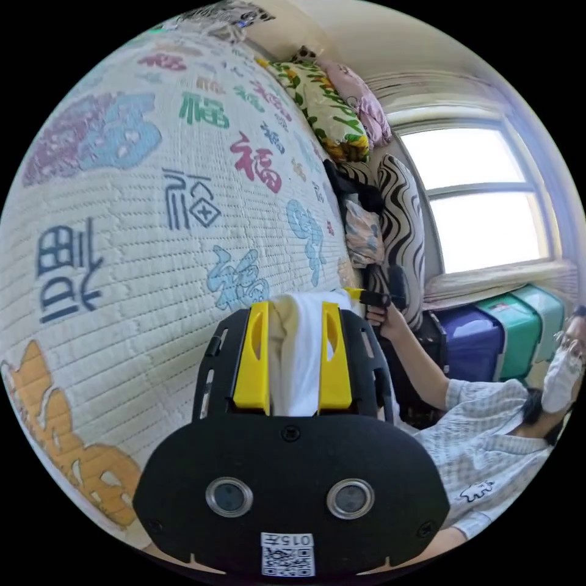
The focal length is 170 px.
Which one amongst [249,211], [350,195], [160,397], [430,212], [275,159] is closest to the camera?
[160,397]

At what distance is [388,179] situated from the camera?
2.114ft

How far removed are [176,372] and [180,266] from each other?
8.0 centimetres

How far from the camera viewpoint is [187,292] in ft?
0.39

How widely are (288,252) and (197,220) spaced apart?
13.5 centimetres

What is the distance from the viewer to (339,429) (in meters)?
0.05

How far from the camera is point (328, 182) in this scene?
51.4 centimetres

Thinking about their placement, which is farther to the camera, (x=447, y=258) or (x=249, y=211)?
(x=447, y=258)

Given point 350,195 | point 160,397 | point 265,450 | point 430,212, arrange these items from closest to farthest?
point 265,450 → point 160,397 → point 350,195 → point 430,212

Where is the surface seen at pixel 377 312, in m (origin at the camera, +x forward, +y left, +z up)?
(0.385, -0.198, -0.032)

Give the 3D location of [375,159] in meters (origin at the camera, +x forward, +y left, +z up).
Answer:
(0.765, -0.484, 0.844)

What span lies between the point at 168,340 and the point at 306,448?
0.371ft

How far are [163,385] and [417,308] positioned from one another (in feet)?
2.52

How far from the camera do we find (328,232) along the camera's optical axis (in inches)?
15.99

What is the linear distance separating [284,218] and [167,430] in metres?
0.28

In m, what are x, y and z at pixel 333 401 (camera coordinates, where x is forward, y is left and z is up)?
(0.060, -0.015, -0.041)

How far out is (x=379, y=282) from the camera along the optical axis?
620 millimetres

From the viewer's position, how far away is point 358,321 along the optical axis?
0.10 metres

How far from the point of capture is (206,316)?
0.13 m

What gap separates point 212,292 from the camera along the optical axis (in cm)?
13.8

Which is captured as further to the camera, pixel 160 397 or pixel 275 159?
pixel 275 159

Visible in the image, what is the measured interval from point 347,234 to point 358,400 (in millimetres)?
582

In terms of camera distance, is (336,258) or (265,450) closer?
(265,450)
